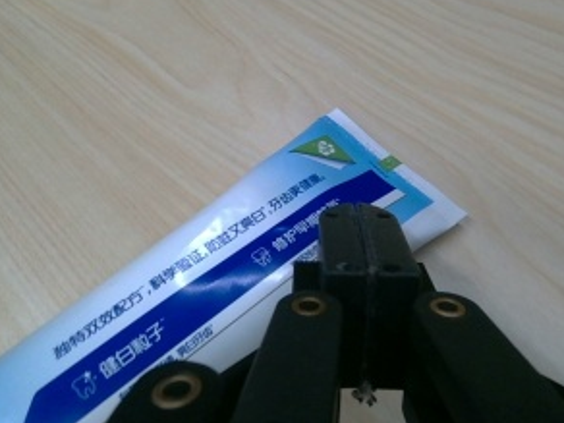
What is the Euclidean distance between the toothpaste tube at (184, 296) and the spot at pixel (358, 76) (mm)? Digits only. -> 107
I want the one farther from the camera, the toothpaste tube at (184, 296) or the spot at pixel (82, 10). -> spot at pixel (82, 10)
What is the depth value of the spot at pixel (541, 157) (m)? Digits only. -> 0.140
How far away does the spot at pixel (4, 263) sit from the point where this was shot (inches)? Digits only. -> 5.8
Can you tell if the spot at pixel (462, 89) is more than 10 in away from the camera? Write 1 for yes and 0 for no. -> 0
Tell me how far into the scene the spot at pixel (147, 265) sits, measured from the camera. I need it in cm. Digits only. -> 13.6
